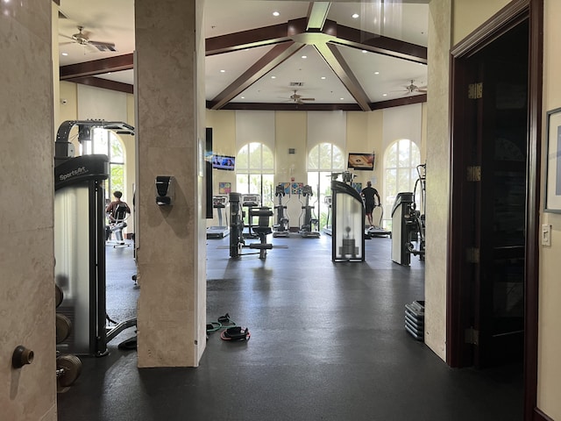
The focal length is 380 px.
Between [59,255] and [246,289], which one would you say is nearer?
[59,255]

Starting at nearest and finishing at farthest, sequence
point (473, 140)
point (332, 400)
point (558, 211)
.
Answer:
1. point (558, 211)
2. point (332, 400)
3. point (473, 140)

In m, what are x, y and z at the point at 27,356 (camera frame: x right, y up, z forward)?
(-0.79, -0.46, 1.20)

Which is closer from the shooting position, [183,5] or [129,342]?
[183,5]

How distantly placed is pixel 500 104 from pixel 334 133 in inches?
502

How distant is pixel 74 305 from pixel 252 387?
1.60m

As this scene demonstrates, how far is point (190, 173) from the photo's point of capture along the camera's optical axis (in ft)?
9.57

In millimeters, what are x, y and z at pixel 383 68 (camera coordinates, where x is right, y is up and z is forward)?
(3048, 4190, 11336)

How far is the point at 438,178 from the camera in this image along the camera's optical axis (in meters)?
3.19

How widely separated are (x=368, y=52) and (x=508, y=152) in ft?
25.4

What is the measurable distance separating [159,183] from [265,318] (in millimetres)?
2091

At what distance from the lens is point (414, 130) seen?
1425 cm

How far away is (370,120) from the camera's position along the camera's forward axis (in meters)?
15.6

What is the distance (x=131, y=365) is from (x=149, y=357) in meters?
0.19

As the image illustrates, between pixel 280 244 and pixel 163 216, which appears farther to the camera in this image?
pixel 280 244

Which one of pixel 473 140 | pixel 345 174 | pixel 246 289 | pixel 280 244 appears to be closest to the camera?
pixel 473 140

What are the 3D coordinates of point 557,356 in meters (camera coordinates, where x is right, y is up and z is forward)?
(1.37, -0.72, 1.89)

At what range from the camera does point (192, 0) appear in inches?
113

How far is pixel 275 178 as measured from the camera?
51.1 ft

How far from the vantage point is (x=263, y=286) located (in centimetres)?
568

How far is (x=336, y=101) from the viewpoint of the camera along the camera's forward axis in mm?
15047

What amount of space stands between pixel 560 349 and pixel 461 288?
1113 mm

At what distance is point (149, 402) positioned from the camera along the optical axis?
97.0 inches
